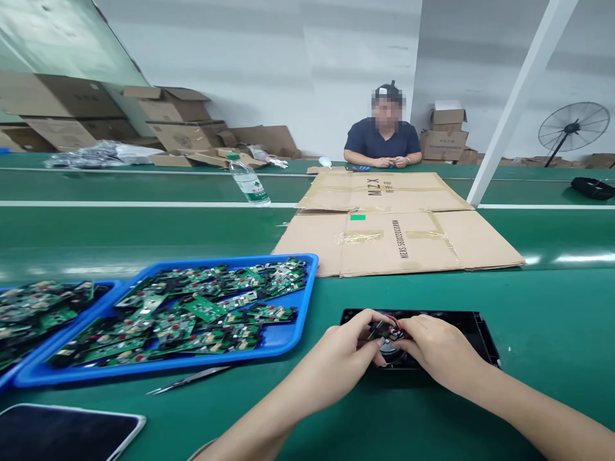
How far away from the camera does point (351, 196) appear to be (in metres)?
0.828

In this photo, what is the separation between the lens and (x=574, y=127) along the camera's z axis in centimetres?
125.4

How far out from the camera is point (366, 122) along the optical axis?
1.227 meters

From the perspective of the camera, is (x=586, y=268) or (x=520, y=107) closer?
(x=586, y=268)

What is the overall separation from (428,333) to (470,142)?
11.432 feet

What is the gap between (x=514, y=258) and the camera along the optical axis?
36.2cm

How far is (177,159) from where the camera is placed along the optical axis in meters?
1.532

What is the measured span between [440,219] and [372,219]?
0.233 meters

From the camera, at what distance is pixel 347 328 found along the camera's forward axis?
21.4cm

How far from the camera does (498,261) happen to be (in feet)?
1.214

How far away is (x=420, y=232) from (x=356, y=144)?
1075 millimetres

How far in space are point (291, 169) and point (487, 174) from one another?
104.6cm

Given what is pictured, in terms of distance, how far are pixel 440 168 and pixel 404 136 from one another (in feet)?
1.335

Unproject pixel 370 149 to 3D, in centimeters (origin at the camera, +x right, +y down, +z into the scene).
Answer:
(38.1, -70.7, 128.5)

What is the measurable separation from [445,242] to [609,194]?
1070 mm

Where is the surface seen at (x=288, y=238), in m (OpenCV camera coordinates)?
(-0.046, 0.030, 0.643)

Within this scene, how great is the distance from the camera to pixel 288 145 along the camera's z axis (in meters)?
3.123

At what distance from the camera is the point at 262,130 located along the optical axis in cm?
312.5

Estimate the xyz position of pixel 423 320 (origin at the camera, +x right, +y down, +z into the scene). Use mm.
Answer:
(138, 155, 227)
